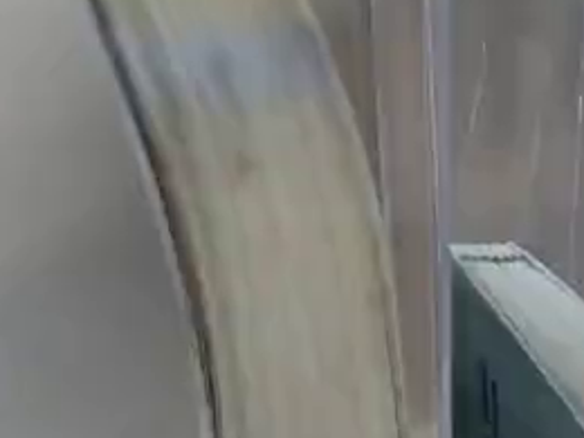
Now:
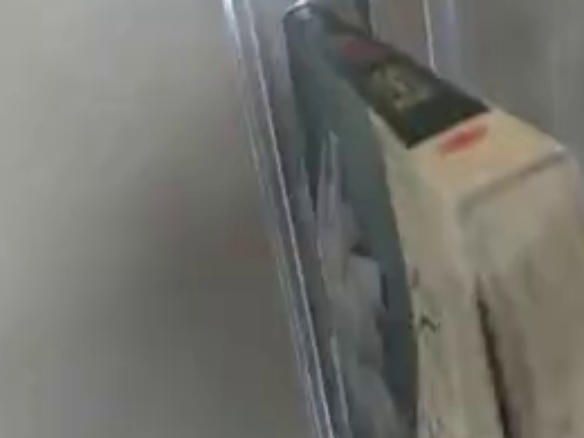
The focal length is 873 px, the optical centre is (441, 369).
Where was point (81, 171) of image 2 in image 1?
out of view
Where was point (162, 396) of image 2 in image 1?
[121, 236]
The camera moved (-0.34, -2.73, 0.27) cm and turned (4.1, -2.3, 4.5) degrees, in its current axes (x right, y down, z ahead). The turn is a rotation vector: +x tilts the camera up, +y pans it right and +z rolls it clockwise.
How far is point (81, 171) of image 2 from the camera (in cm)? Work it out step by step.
Same point in image 1: out of view, so can't triangulate
Depth by eye ≈ 28.3 cm
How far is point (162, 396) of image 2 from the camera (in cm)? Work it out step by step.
Same point in image 1: (121, 236)
Lens distortion: small
Without the rotation = (121, 236) rotated by (-4.1, 2.3, -4.5) degrees = (156, 324)
Shift in y = 324 − 396 = -72 px
Pixels from centre = 324 − 369 = -45 px
Depth = (focal length × move down − pixels from centre × move ahead) ÷ shift = (873 × (-2.73) − (-45) × 0.27) ÷ (-72) = (-2383.29 − (-12.15)) ÷ (-72) = -2371.14 ÷ (-72) = 32.9 cm
